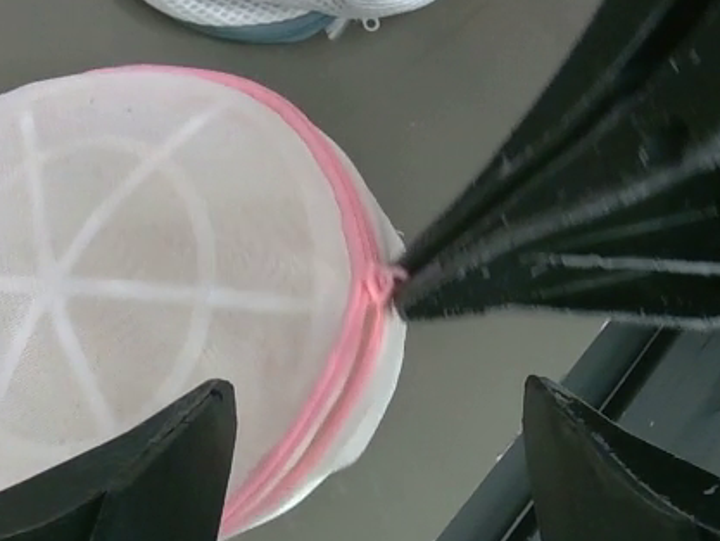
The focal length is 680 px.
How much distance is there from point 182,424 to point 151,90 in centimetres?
10.8

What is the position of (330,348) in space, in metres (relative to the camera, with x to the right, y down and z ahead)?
(-0.007, 0.019, 0.161)

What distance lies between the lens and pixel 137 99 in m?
0.187

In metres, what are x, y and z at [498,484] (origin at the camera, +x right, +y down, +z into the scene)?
(0.073, 0.114, 0.350)

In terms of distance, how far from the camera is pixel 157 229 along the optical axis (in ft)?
0.590

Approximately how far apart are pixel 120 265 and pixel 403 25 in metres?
0.242

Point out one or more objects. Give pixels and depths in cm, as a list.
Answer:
- laundry bag (121, 273): 18.0 cm

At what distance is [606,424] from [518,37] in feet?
1.076

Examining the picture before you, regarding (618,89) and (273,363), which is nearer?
(618,89)

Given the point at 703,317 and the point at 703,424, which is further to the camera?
the point at 703,424

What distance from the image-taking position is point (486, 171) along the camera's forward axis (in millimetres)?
146

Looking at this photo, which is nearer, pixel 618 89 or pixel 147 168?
pixel 618 89

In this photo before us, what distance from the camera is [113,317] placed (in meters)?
0.179

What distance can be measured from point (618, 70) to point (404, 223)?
9.02 inches

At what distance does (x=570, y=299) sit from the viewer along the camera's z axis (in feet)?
0.528

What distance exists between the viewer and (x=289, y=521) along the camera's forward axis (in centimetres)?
30.4

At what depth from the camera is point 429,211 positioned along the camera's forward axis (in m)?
0.354

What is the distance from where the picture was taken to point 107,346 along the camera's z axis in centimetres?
17.8
